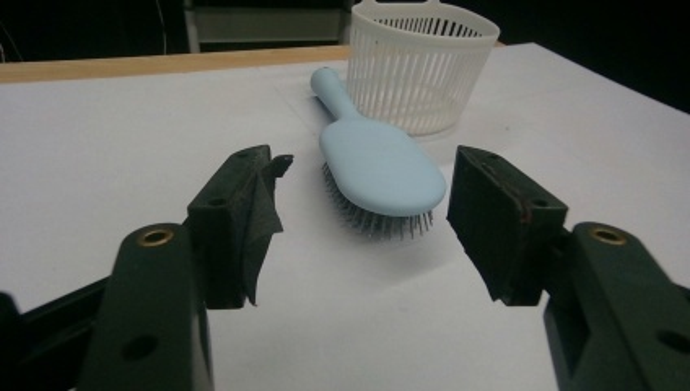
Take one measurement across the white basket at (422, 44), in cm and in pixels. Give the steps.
Physical size ≈ 12.3 cm
Edge pixels: (351, 35), (473, 86)
Size in the image = √((473 − 351)² + (86 − 35)²) = 132 px
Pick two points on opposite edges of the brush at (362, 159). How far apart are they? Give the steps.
Physical size ≈ 6.8 cm
Edge pixels: (331, 191), (394, 128)
Size in the image = √((394 − 331)² + (191 − 128)²) = 89 px
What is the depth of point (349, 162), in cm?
22.9
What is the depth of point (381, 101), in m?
0.32
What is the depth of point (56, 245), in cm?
19.9
